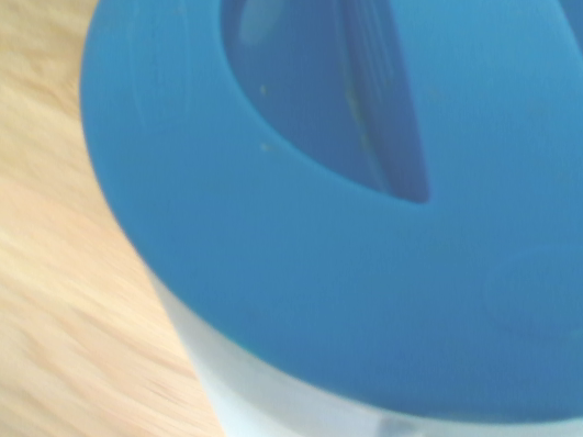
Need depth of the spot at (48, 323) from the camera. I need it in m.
That's 0.402 m.
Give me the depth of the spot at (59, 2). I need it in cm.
About 42.7 cm.
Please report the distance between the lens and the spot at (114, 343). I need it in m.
It's 0.405 m away.
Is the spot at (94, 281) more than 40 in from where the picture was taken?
nope
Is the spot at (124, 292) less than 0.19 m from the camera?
nope
